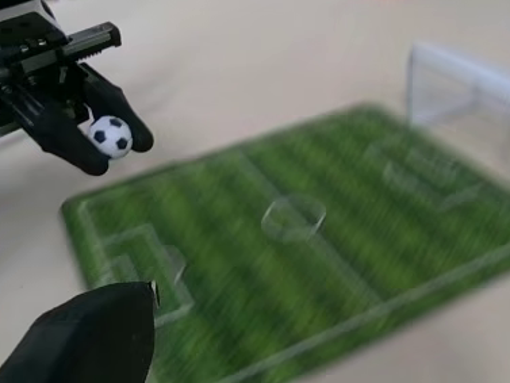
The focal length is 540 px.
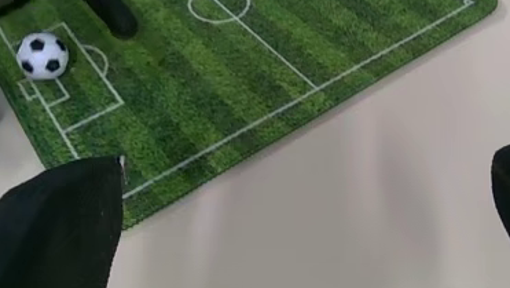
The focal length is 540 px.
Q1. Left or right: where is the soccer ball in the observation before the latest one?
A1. left

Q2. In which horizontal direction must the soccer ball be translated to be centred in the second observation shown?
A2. right

